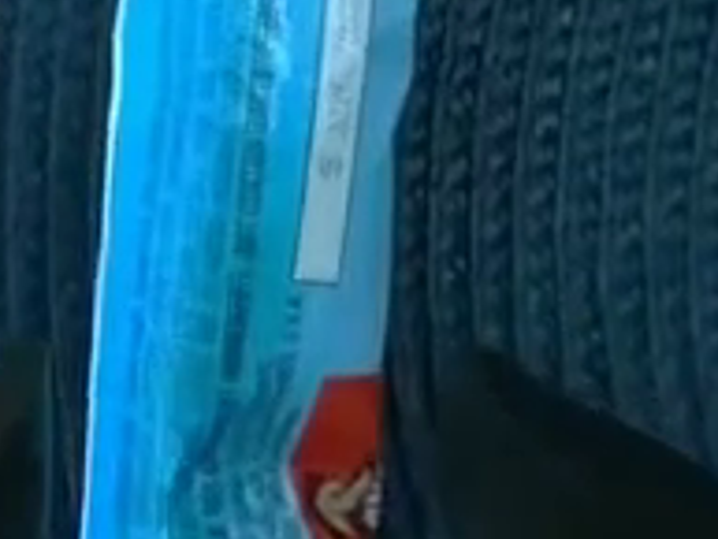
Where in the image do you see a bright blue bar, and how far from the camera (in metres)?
(243, 213), 0.122 metres

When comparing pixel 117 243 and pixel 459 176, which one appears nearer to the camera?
pixel 117 243

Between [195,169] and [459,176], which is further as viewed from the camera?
[459,176]

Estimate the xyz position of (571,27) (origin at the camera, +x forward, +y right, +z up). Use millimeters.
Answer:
(144, 24, 28)

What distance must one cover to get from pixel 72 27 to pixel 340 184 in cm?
4.0

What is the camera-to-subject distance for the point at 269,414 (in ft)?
0.406

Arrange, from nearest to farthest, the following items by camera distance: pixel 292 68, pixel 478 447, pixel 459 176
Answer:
1. pixel 478 447
2. pixel 292 68
3. pixel 459 176

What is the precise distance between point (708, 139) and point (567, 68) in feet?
0.059

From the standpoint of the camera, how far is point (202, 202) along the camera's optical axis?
122mm

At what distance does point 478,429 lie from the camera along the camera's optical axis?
9.8cm

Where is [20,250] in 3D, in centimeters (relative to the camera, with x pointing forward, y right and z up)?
(13.9, -4.0, 0.2)

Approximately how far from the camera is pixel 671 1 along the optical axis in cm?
14.5

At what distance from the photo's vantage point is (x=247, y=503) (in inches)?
4.86

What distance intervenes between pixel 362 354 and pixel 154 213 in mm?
26

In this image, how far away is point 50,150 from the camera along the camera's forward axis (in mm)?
139

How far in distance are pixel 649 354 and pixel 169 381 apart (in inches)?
2.25

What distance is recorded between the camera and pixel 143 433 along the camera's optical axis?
4.80 inches

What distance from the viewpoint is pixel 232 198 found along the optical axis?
12.2 cm
